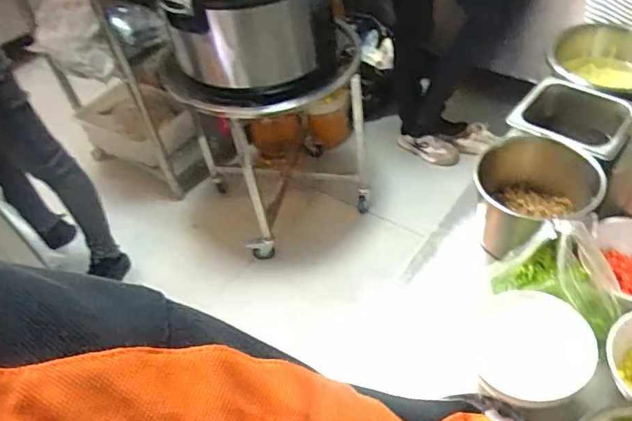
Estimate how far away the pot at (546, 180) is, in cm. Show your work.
Endpoints: (474, 182), (606, 182)
True size ≈ 20.3 cm
Apparent size = 606 − 474 = 132 px
Focal length ≈ 540 px
Depth = focal length × true size ÷ apparent size = 540 × 20.3 ÷ 132 = 83.0 cm
